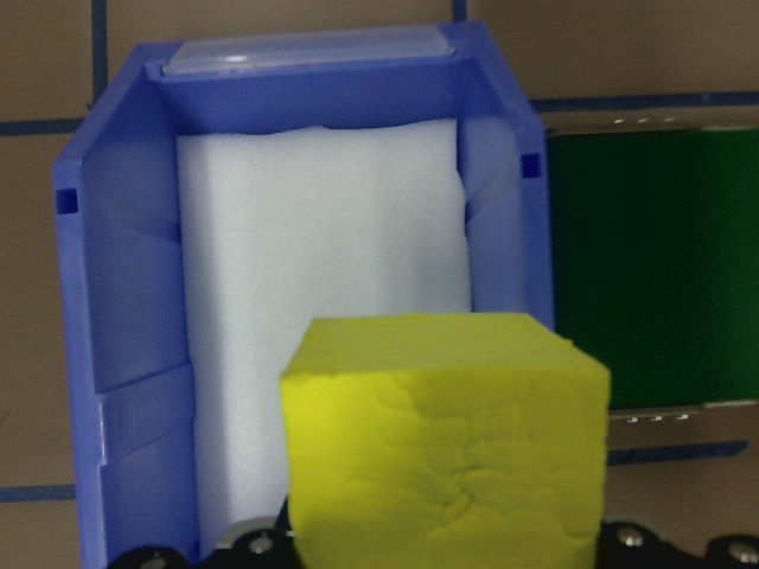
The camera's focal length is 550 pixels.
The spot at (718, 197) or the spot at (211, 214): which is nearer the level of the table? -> the spot at (211, 214)
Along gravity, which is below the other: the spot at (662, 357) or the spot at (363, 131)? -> the spot at (363, 131)
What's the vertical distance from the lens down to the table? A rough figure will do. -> 36 centimetres
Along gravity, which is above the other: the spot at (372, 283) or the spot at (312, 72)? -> the spot at (312, 72)
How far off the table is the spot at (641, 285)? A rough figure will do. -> 7 centimetres
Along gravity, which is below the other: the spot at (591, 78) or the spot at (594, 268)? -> the spot at (591, 78)
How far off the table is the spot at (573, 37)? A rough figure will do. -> 0 centimetres
